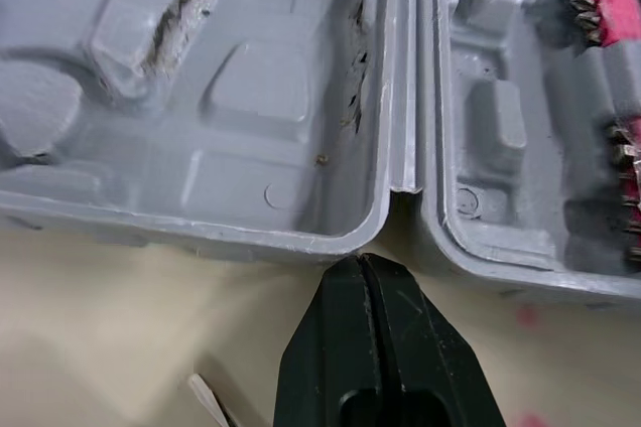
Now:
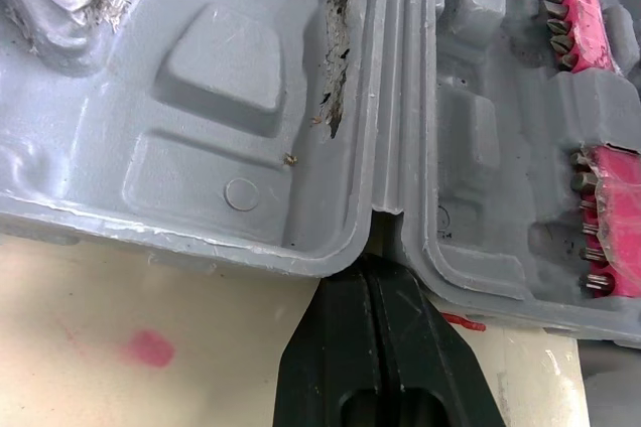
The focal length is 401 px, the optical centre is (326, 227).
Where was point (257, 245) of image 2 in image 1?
moved
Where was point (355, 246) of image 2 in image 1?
moved
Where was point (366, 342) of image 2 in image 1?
on the gripper
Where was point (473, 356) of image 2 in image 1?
on the gripper
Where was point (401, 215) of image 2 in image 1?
moved
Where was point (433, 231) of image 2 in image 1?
moved
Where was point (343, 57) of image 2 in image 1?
moved
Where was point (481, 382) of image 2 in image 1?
on the gripper
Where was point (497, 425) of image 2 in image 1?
on the gripper
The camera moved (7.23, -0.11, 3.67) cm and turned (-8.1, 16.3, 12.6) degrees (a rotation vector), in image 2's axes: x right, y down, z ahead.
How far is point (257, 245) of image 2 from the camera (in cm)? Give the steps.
In image 1: it moved, so can't triangulate
Depth ≈ 7.2 cm
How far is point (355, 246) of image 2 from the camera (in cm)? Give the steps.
In image 1: it moved, so can't triangulate
Depth ≈ 7.8 cm
